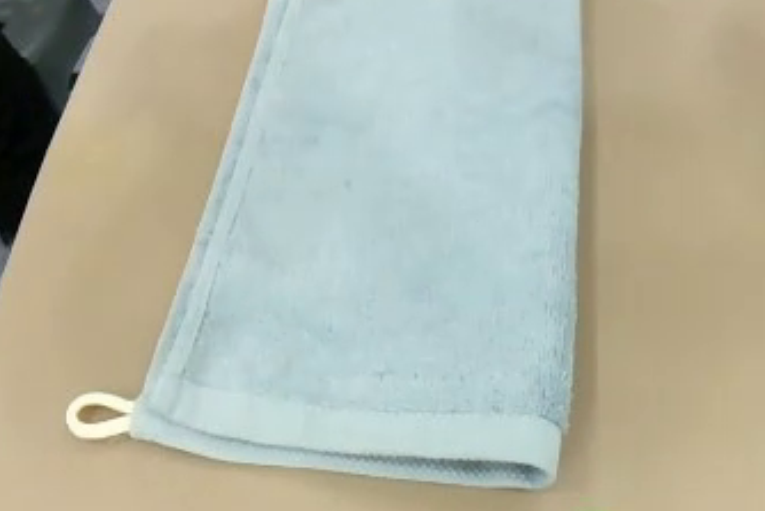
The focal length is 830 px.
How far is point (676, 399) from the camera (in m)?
0.32
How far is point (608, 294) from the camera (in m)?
0.34
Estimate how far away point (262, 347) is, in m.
0.34
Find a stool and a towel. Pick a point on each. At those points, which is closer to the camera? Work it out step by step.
Stool: at (44, 14), depth ~ 119.8 cm
Towel: at (374, 312), depth ~ 34.7 cm
Depths: 34.7 < 119.8
Closer: towel
